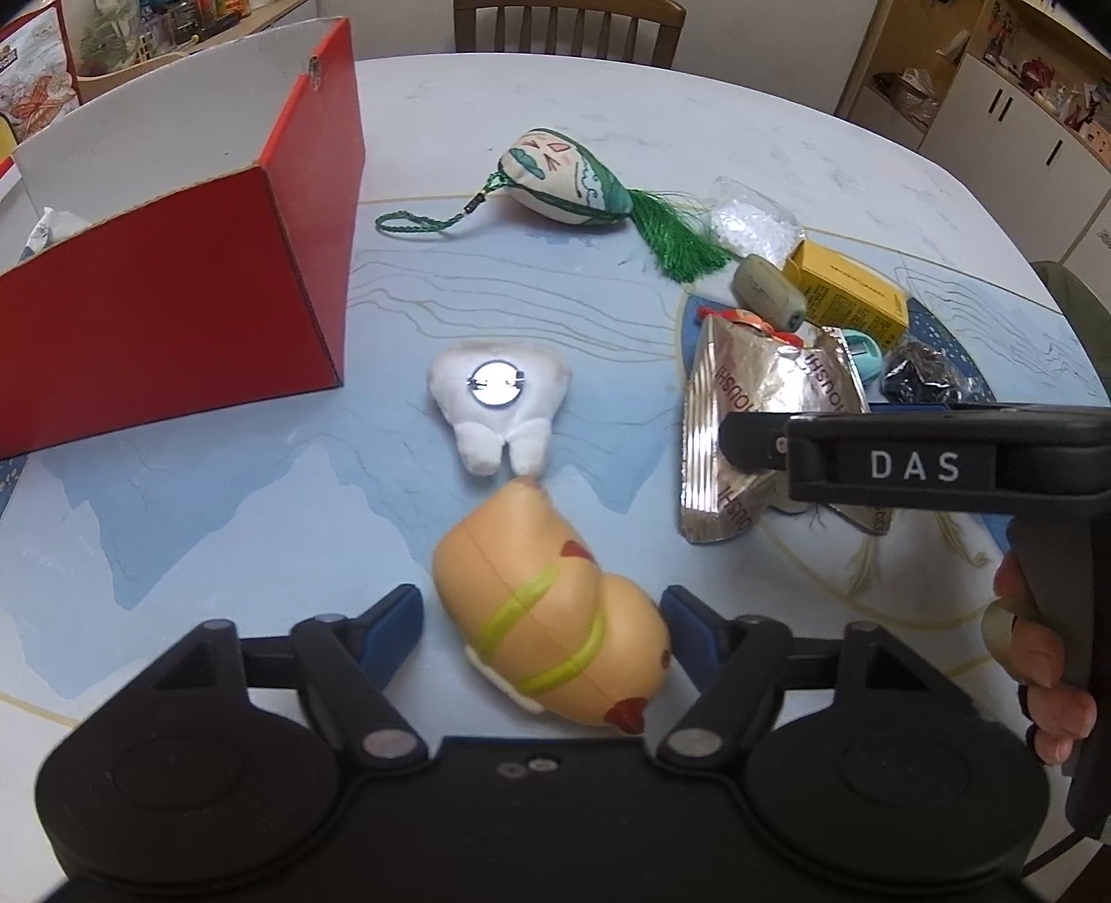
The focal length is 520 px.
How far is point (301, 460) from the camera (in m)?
0.186
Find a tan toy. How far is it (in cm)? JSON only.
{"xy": [569, 638], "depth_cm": 12.0}
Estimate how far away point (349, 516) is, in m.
0.178
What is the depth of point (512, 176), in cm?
23.1
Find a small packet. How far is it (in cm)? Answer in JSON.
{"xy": [742, 371], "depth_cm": 19.2}
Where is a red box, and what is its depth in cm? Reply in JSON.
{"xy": [182, 174], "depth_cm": 24.6}
